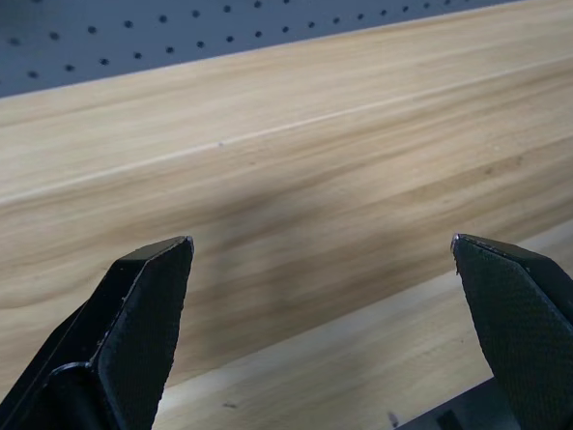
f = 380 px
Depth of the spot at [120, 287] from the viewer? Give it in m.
0.070
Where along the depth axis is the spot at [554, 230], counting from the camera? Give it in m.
0.222
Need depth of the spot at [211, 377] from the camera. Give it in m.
0.168
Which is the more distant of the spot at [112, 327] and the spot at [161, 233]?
spot at [161, 233]
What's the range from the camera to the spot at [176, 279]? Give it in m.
0.092
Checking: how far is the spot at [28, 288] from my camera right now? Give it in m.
0.188
